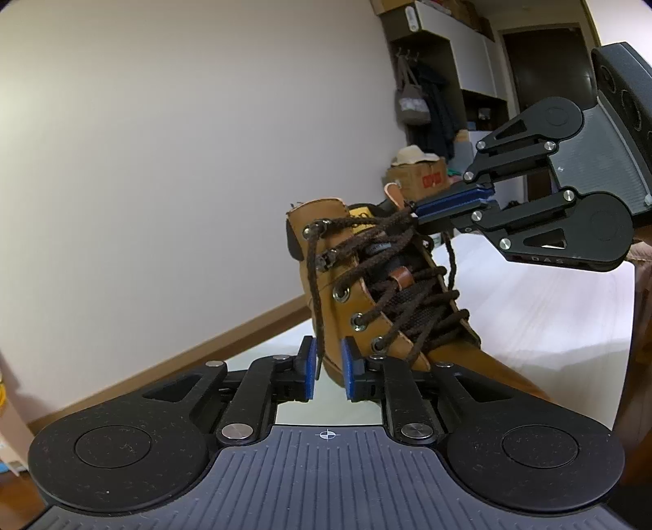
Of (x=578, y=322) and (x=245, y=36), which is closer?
(x=578, y=322)

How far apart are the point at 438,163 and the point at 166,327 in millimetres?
2071

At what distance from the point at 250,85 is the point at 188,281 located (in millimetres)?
1111

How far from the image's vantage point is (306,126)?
5.473 ft

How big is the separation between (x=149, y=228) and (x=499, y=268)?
56.79 inches

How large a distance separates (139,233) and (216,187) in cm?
46.2

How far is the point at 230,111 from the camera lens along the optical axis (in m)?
1.38

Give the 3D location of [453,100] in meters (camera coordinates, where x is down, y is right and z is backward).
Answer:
(-1.414, 1.007, -2.074)

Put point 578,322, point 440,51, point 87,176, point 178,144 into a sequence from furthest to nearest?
point 440,51, point 178,144, point 87,176, point 578,322

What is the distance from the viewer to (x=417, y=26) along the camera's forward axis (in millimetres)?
1634

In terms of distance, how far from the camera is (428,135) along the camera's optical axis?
7.152 feet

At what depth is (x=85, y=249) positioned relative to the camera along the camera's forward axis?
3.546ft

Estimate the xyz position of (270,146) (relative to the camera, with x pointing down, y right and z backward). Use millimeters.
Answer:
(-696, -341, -1566)

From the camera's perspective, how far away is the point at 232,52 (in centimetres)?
126.4

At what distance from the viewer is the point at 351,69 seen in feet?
5.73

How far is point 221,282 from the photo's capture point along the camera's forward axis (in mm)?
1582

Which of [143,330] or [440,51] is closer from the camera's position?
[143,330]

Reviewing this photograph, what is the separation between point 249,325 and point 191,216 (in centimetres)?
72.4

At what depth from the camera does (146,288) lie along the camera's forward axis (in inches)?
52.12

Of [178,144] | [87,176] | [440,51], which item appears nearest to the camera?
[87,176]

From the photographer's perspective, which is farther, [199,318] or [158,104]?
[199,318]

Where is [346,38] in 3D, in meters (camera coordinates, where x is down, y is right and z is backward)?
(-1.622, 0.104, -1.648)

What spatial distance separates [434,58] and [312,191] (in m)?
1.64
